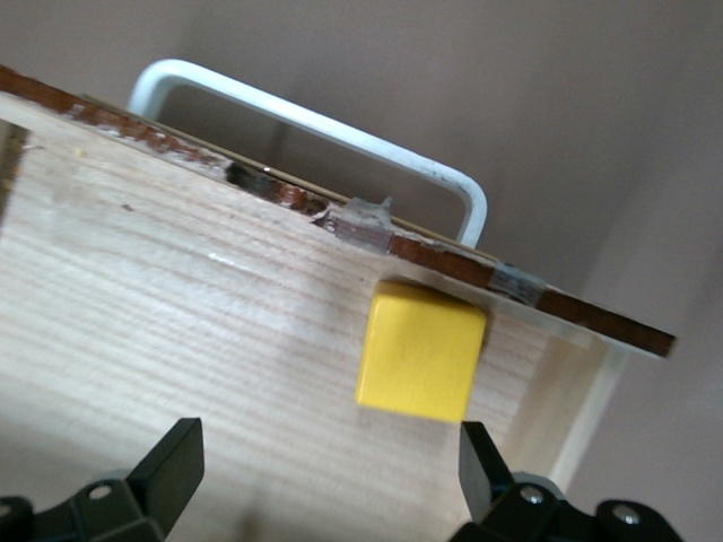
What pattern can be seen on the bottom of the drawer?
Fine wood-grain stripes
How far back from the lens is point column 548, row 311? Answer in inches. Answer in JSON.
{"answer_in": 6.7}
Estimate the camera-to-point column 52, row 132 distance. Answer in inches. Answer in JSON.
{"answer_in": 6.6}
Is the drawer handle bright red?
No, the handle is white or pale grey.
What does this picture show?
A yellow block sits in an open wooden drawer with a pale handle on its front, with two black gripper fingers at the bottom of the view.
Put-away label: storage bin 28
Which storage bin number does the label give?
Bin 28
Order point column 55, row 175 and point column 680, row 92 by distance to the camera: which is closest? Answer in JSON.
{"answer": "point column 55, row 175"}
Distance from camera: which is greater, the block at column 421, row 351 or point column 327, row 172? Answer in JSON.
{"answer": "point column 327, row 172"}
